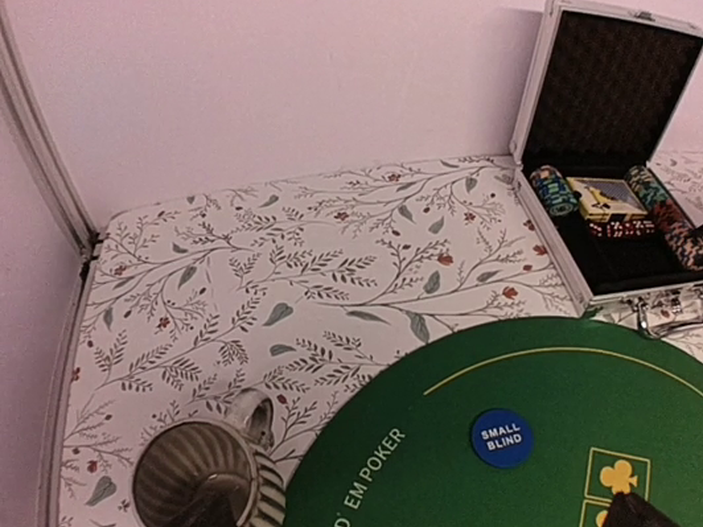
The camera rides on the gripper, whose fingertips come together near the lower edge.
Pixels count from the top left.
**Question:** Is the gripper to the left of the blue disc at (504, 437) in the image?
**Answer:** yes

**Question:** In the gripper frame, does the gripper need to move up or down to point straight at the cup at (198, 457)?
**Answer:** down

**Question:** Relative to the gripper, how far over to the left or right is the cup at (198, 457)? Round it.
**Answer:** left: 15 cm

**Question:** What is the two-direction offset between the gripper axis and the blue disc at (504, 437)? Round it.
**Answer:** right: 7 cm; down: 15 cm

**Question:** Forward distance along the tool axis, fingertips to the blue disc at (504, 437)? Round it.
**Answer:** 19 cm

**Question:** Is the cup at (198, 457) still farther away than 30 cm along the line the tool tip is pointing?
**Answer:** no

